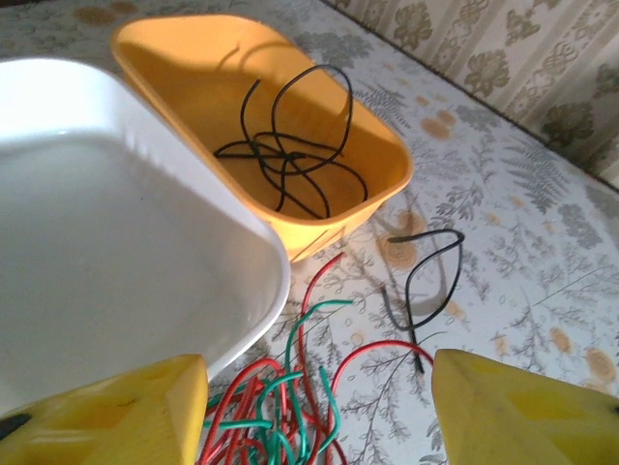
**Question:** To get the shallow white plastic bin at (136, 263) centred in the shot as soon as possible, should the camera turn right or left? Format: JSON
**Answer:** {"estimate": "left"}

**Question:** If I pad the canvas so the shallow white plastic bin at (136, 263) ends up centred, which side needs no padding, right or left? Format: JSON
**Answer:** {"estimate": "right"}

